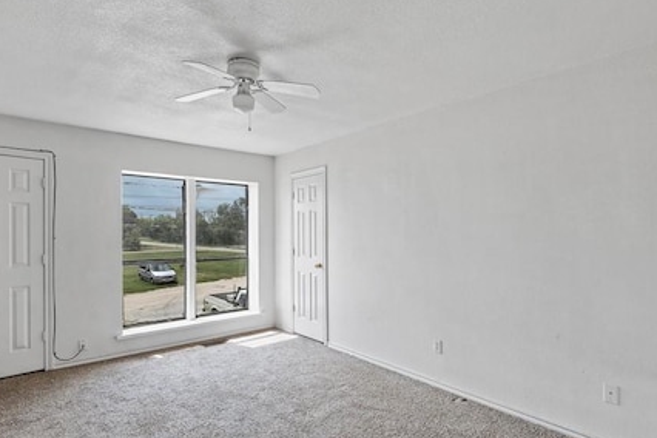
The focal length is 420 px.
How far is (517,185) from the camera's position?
10.2ft

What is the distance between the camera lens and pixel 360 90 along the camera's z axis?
10.7ft

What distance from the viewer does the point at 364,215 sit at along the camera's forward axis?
4386mm

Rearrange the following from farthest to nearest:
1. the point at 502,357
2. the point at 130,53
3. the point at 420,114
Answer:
the point at 420,114 > the point at 502,357 > the point at 130,53

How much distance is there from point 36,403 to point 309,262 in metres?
2.95

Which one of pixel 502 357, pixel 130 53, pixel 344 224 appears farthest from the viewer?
pixel 344 224

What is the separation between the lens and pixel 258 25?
7.36 ft

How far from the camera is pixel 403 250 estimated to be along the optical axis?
396 centimetres

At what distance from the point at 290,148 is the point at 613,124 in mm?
3457

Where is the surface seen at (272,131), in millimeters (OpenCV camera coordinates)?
(-588, -905, 4422)

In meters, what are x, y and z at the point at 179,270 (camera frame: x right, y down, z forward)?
(-1.80, 0.63, 5.05)

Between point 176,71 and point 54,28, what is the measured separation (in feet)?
2.37

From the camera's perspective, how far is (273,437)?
2694 mm

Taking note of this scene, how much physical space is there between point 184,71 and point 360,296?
2.73 m

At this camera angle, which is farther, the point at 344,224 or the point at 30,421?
the point at 344,224

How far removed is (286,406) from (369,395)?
695 mm

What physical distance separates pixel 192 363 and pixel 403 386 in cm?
210

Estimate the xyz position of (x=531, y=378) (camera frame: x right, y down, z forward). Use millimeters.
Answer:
(1444, 1140, 2964)

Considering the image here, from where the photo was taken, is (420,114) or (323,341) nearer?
(420,114)

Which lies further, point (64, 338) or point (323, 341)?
point (323, 341)

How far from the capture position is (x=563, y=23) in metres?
2.28

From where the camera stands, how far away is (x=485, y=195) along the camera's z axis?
3.31 metres

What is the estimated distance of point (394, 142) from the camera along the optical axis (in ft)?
13.4
